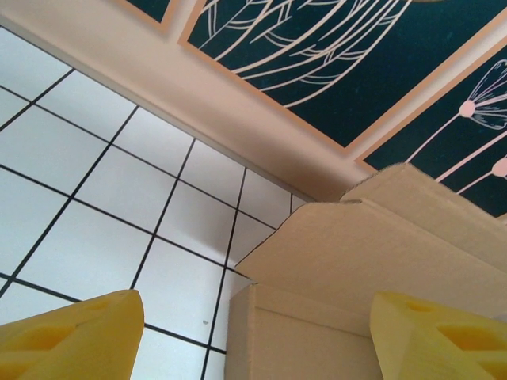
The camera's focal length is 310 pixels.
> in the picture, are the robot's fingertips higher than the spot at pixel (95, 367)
yes
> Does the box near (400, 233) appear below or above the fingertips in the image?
above
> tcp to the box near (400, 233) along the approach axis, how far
approx. 17.7 cm
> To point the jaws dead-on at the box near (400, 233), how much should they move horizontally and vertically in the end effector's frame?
right 13.7 cm, down 9.3 cm
